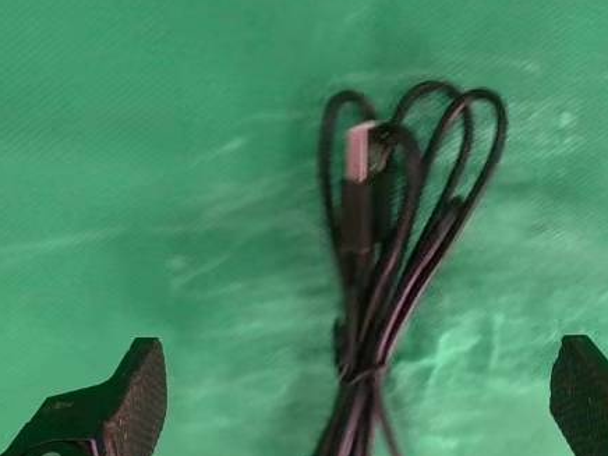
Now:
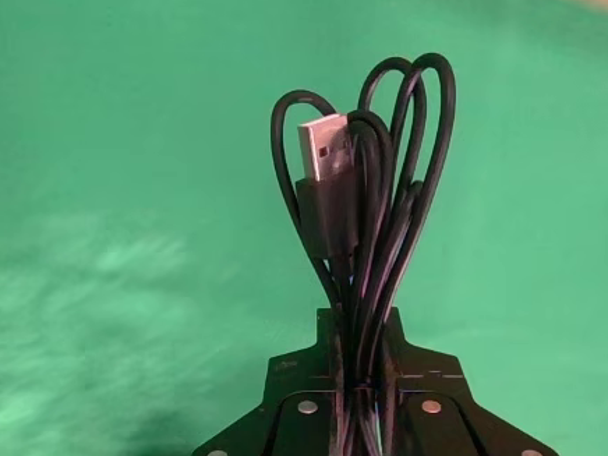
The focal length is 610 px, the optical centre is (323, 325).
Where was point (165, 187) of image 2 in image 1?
[550, 7]
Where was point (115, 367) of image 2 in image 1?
[442, 319]
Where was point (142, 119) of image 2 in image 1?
out of view
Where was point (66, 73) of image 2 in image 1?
out of view
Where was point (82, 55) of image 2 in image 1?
out of view
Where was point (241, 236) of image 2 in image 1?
out of view
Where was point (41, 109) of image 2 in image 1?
out of view
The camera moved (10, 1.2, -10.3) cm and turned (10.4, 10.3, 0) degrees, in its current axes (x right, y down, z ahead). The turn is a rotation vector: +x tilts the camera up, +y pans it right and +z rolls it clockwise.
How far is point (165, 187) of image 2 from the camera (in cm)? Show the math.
Match in image 1: (550, 7)
Lens distortion: small
Without the rotation = (550, 7) rotated by (-10.4, -10.3, 0) degrees = (420, 148)
Shift in x = 420 - 165 = 255 px
Pixels from centre = 420 - 323 = 97 px
Depth = (focal length · move right - pixels from centre · move ahead) / shift = (610 · 10 - 97 · (-10.3)) / 255 = (6100 - (-999.1)) / 255 = 7099.1 / 255 = 27.8 cm
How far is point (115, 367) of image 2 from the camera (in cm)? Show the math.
Match in image 1: (442, 319)
Lens distortion: small
Without the rotation = (442, 319) rotated by (-10.4, -10.3, 0) degrees = (331, 430)
Shift in x = 331 - 115 = 216 px
Pixels from centre = 331 - 323 = 8 px
Depth = (focal length · move right - pixels from centre · move ahead) / shift = (610 · 10 - 8 · (-10.3)) / 216 = (6100 - (-82.4)) / 216 = 6182.4 / 216 = 28.6 cm
